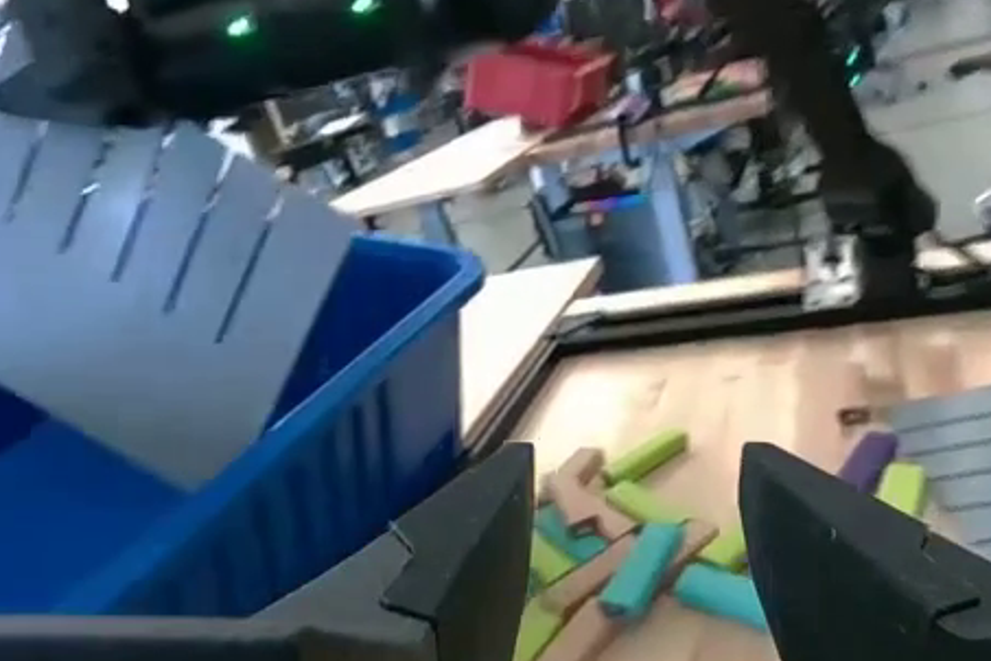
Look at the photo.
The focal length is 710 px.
On which side, left or right, of the fingers is the slotted grey divider at pixel (103, 263)?
Answer: Left.
Where does the purple block at pixel (876, 449) sit, left or right, with respect to the gripper?
Answer: Right.
